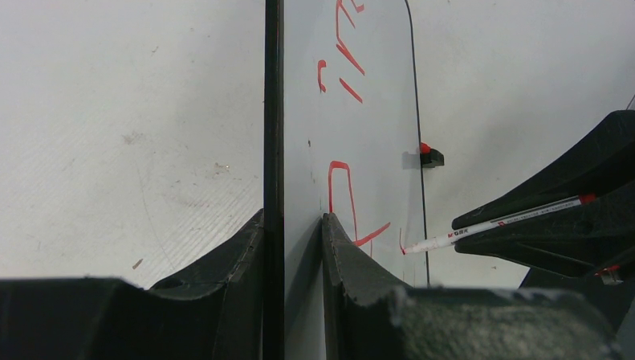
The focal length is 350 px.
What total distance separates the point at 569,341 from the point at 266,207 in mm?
97

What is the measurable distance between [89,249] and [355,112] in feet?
0.98

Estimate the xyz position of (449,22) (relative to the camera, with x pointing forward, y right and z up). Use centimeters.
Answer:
(45.8, 17.3, 20.6)

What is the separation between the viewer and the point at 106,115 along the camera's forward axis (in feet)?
1.17

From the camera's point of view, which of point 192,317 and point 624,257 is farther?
point 624,257

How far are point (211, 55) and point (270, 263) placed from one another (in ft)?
1.11

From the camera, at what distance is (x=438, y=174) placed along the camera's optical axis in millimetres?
416

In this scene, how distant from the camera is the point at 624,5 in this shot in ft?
1.70

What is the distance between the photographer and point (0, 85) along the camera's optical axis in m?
0.34

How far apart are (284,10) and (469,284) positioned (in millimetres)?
373

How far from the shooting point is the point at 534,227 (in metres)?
0.21

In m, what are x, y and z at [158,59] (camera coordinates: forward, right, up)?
(0.377, -0.176, 0.133)

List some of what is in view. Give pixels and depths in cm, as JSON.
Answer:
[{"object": "marker", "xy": [500, 222], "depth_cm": 23.4}]

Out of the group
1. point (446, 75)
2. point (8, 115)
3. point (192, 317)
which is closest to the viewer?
point (192, 317)

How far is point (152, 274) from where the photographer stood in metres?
0.34

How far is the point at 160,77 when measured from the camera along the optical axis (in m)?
0.37

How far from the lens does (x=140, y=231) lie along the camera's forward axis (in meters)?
0.34

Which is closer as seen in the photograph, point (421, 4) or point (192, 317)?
point (192, 317)
